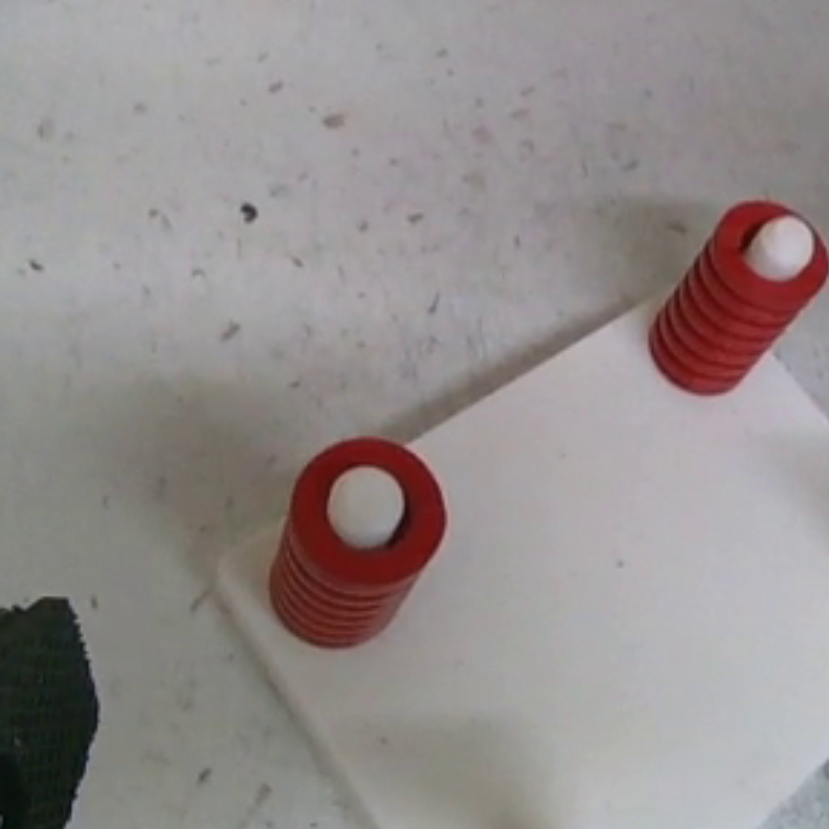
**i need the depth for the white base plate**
26.9 centimetres

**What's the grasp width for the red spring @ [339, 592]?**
2.6 centimetres

